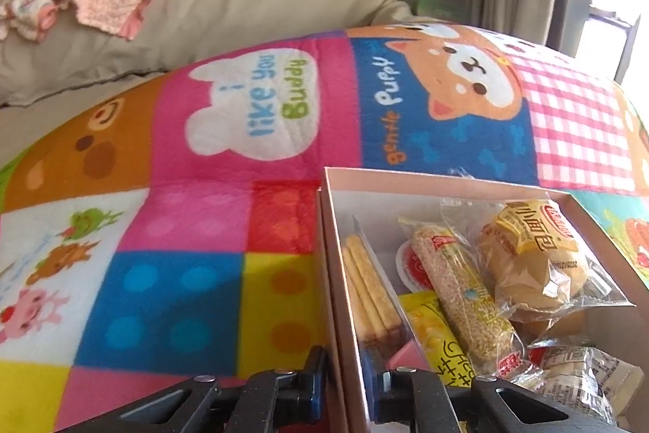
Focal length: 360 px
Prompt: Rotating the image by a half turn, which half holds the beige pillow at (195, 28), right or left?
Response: right

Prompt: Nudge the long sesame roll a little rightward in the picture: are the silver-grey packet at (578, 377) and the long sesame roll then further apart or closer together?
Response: closer together

